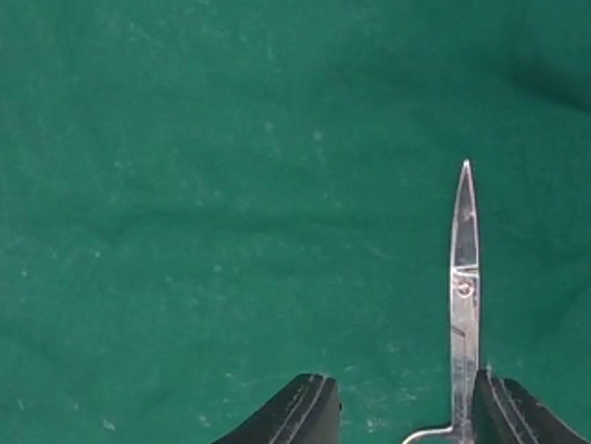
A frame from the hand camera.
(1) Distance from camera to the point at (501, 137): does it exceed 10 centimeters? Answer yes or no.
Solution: yes
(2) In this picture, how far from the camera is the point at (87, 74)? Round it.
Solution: 25 centimeters
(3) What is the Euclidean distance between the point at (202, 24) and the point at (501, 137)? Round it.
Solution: 10 centimeters
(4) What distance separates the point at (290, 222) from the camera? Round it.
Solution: 25 centimeters
